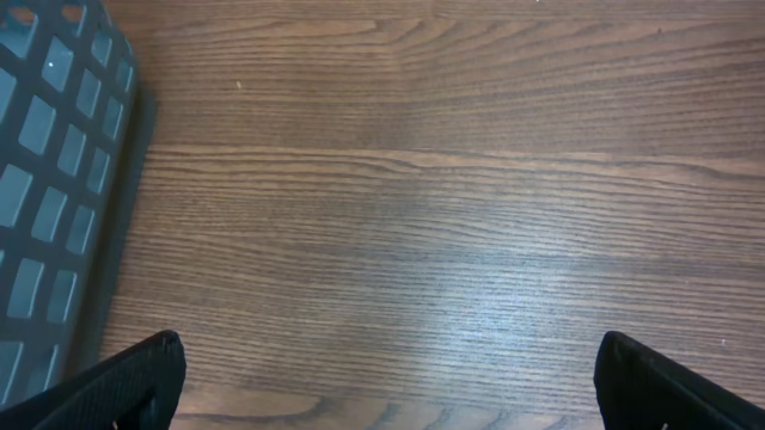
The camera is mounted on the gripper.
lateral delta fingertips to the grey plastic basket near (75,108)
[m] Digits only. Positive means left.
0.162
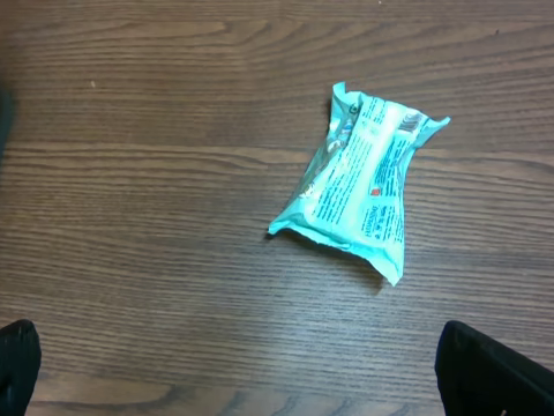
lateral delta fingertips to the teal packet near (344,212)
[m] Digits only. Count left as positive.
-0.066
